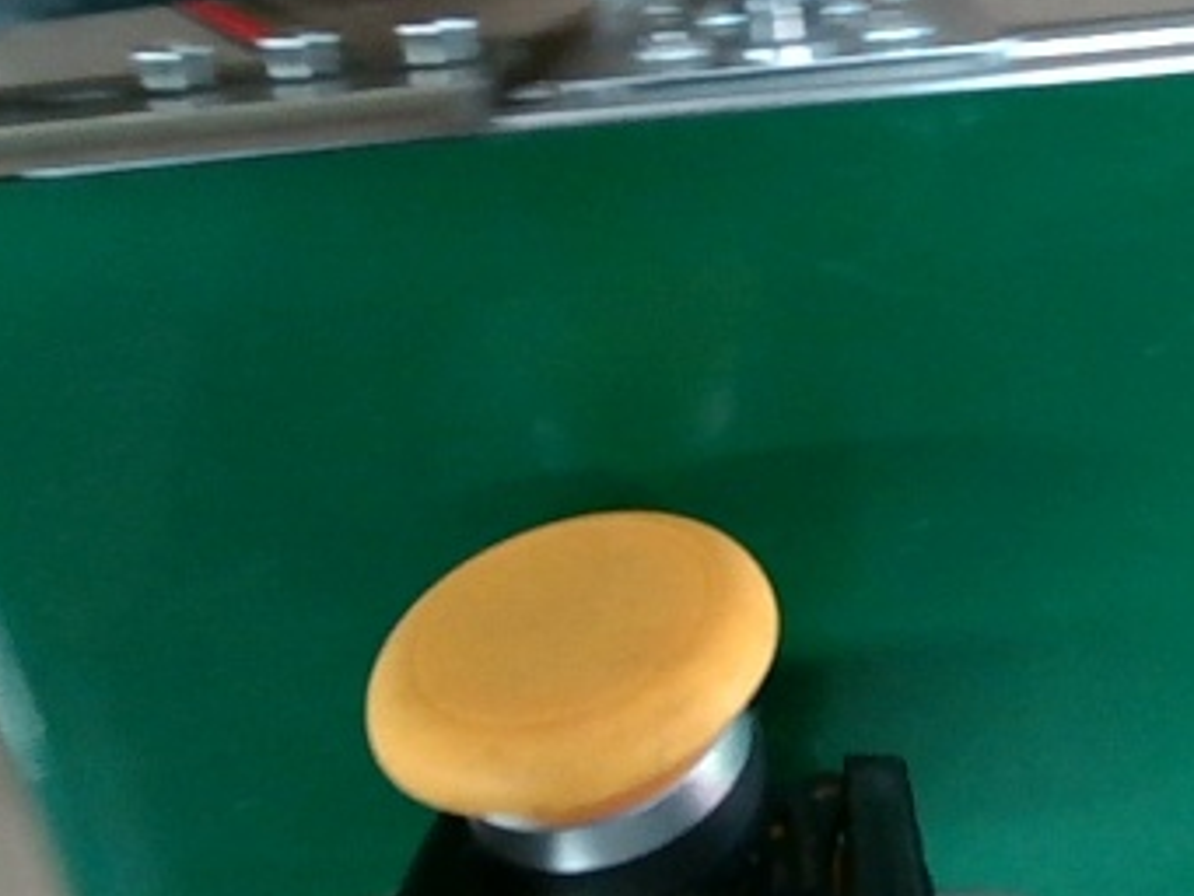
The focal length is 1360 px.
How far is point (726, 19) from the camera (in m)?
0.160
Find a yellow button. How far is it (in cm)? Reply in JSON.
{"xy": [561, 677], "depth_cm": 12.3}
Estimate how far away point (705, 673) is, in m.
0.123
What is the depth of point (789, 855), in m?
0.140
